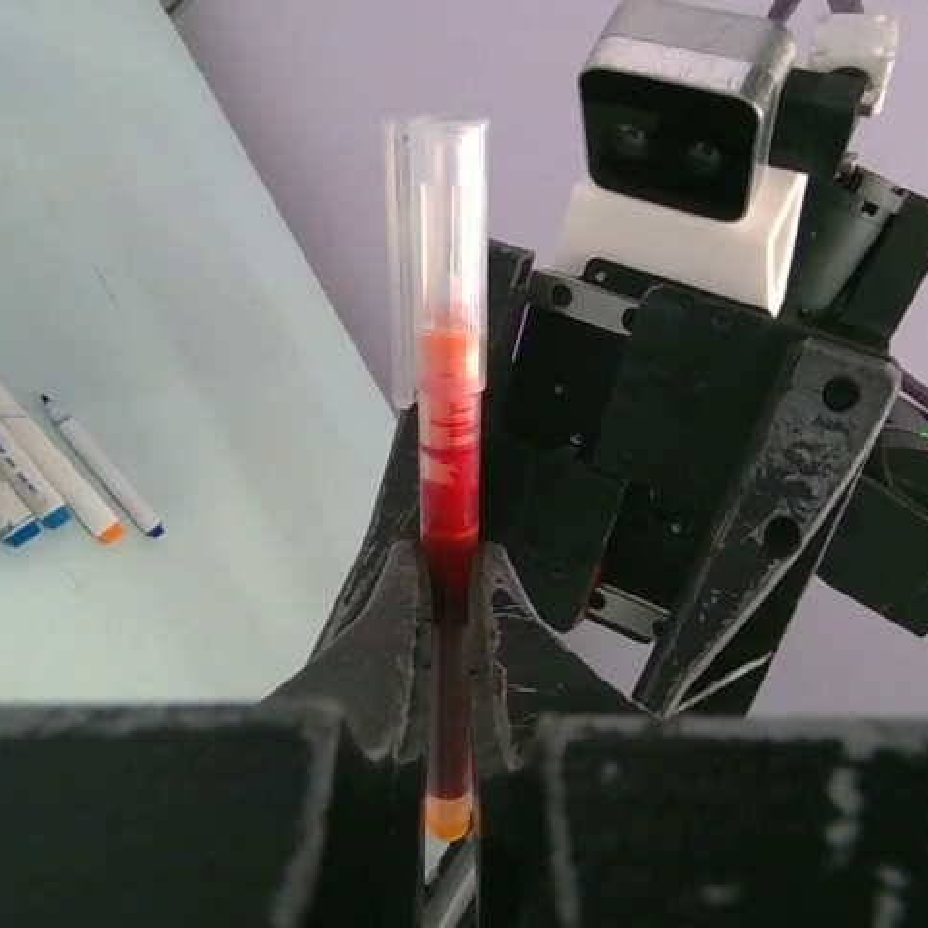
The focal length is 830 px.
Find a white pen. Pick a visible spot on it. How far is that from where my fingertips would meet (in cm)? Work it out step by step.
Where the fingertips would meet: pixel (454, 565), depth ~ 14.9 cm
White pen: pixel (72, 430), depth ~ 40.2 cm
Forward = object depth - fingertip depth = 40.2 - 14.9 = 25.3 cm
Right of the fingertips ~ -19.0 cm
Down from the fingertips ~ -3.5 cm
Total distance = sqrt(forward**2 + right**2 + down**2) = sqrt(25.3**2 + (-19.0)**2 + (-3.5)**2) = 31.8 cm
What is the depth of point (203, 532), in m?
0.451
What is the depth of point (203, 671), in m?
0.406
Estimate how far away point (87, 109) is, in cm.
54.4
